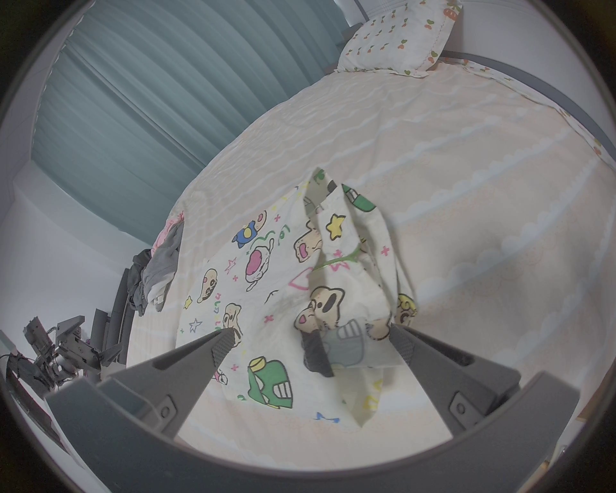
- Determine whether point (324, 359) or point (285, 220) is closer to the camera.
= point (324, 359)
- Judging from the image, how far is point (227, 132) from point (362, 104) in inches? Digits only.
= 52.5
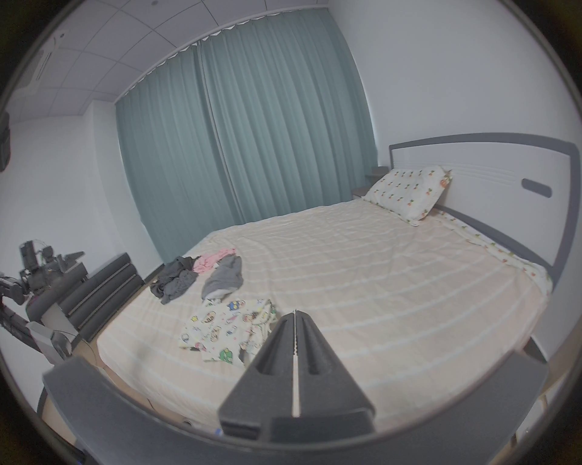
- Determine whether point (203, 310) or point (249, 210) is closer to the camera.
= point (203, 310)
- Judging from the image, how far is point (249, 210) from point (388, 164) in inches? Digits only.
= 62.7
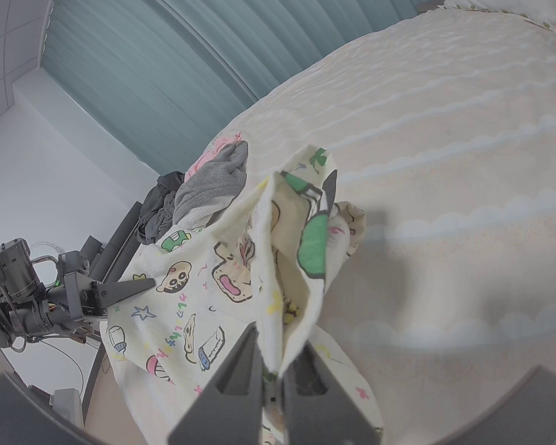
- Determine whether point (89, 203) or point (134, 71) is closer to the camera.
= point (134, 71)
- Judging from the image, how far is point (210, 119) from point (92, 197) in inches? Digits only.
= 70.4
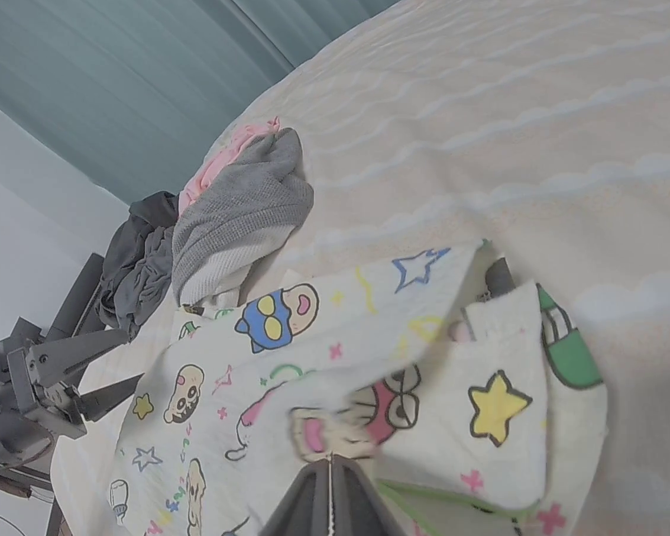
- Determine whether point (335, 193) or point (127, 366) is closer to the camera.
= point (335, 193)
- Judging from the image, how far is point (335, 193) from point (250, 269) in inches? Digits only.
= 4.6
